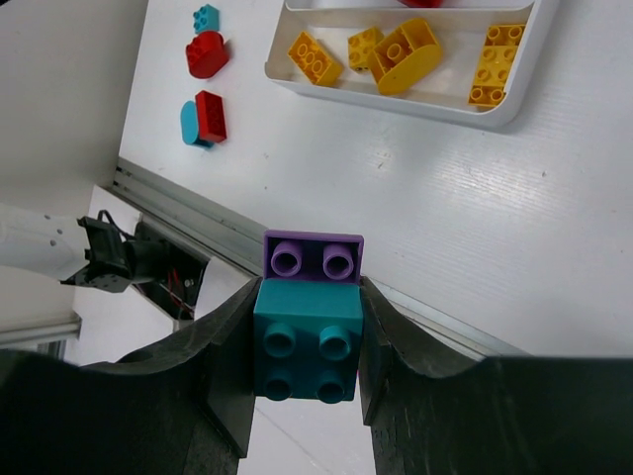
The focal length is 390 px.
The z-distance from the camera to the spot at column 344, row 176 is 0.413 metres.
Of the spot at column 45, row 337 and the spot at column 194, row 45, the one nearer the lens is the spot at column 194, row 45.
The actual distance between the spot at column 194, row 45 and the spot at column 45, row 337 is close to 0.641 metres.
